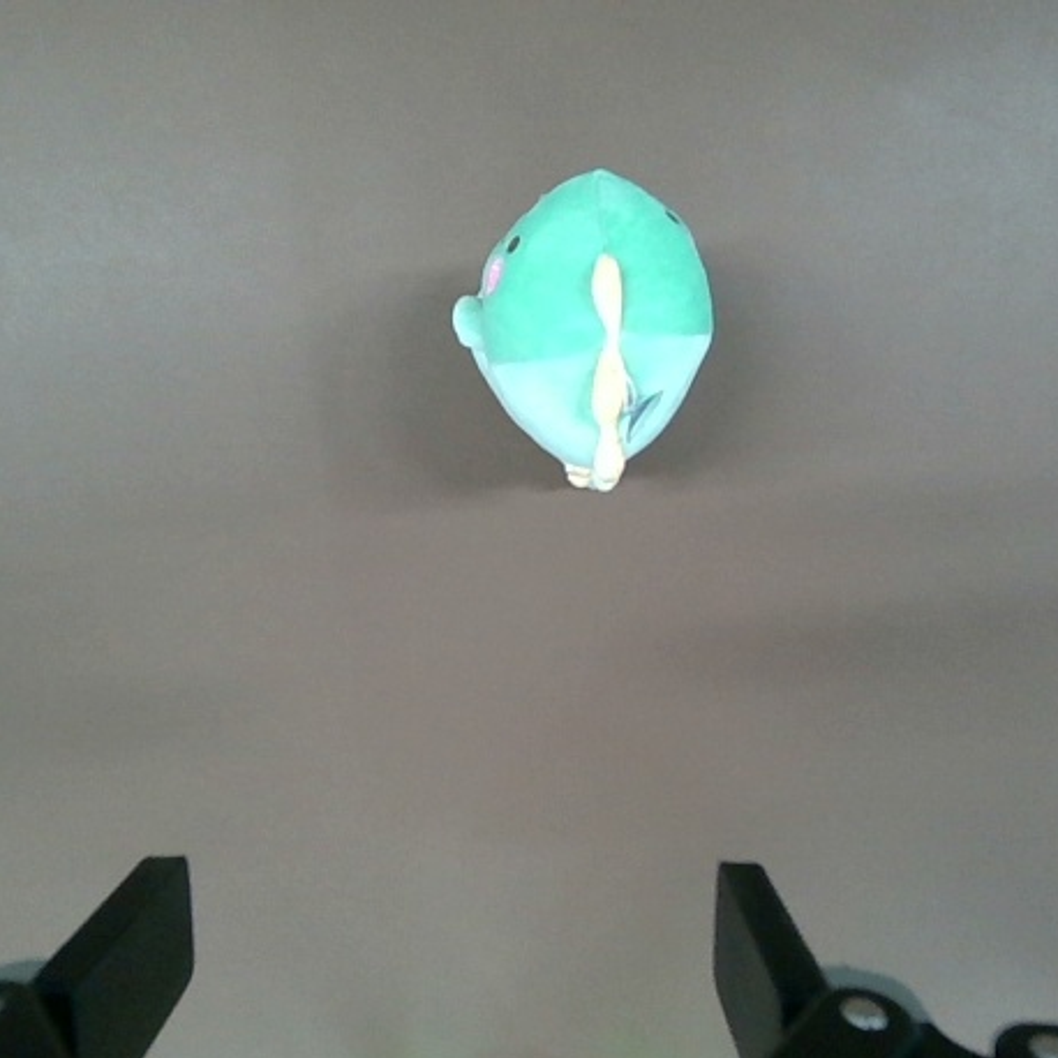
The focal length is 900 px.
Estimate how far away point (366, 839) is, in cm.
62.7
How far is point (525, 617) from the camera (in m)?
0.59
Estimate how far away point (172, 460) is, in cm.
56.0
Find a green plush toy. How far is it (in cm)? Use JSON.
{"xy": [590, 322], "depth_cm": 36.6}
